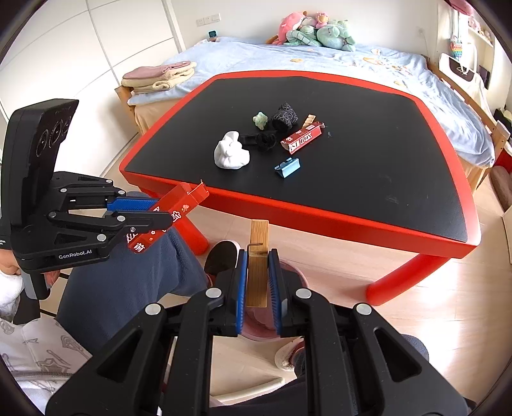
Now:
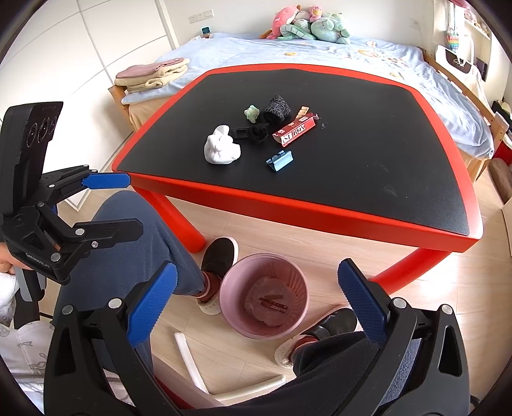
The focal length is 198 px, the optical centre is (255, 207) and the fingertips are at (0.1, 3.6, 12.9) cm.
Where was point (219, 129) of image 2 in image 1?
[229, 135]
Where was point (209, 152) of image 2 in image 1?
[219, 157]
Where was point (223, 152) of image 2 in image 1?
[233, 158]
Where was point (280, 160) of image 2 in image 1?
[288, 166]
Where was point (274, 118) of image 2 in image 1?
[282, 126]
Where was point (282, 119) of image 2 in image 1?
[289, 127]
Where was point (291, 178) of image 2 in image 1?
[298, 185]
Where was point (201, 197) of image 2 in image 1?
[210, 200]
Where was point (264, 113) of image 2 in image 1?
[273, 121]
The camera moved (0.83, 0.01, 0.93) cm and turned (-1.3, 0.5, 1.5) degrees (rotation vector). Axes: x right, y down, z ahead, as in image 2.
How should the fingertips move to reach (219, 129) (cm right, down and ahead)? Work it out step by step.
Same point in image 1: (229, 135)
Lens distortion: small
Without the rotation = (229, 135) rotated by (1.3, -0.5, -1.5) degrees = (225, 131)
Parallax in x = 225 - 219 = 6 px, too small to triangulate
Estimated depth: about 27.8 cm
Right of the camera: about -5.4 cm
Down from the camera: about -11.8 cm
From the fingertips = (right, down, depth) - fingertips = (-5.4, -11.8, 27.8) - (0.1, 3.6, 12.9) = (-5.5, -15.4, 14.9) cm
If I closed now, would that point be between the fingertips? no
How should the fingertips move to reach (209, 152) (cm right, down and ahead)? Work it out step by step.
Same point in image 1: (219, 157)
Lens distortion: small
Without the rotation = (219, 157) rotated by (1.3, -0.5, -1.5) degrees = (216, 153)
Parallax in x = 216 - 209 = 7 px, too small to triangulate
Estimated depth: about 25.9 cm
Right of the camera: about -6.3 cm
Down from the camera: about -7.6 cm
From the fingertips = (right, down, depth) - fingertips = (-6.3, -7.6, 25.9) - (0.1, 3.6, 12.9) = (-6.4, -11.2, 13.0) cm
If I closed now, would that point be between the fingertips? no
